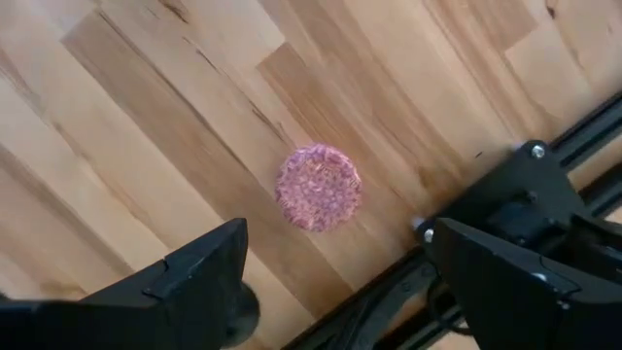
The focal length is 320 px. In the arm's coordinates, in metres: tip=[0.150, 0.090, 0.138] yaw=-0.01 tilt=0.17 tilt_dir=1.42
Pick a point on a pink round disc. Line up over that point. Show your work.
Pink round disc: pixel (319, 188)
Where the gripper would land: (328, 169)
Gap right in the picture ≈ -0.006 m
Gap up in the picture ≈ -0.013 m
Picture right, in the arm's axes = (cos(yaw), sin(yaw)) = (cos(-0.01), sin(-0.01)) = (1.000, -0.010)
Picture up, in the arm's axes = (-sin(yaw), cos(yaw)) = (0.010, 1.000)
Move = gap right · picture right + gap up · picture up = -0.006 · (1.000, -0.010) + (-0.013) · (0.010, 1.000) = (-0.006, -0.013) m
New position = tip + move = (0.150, 0.090) + (-0.006, -0.013) = (0.144, 0.077) m
Length of the move = √((-0.006)² + (-0.013)²) = 0.014 m
Already lined up (within 0.02 m)? 0.014 < 0.02, so yes
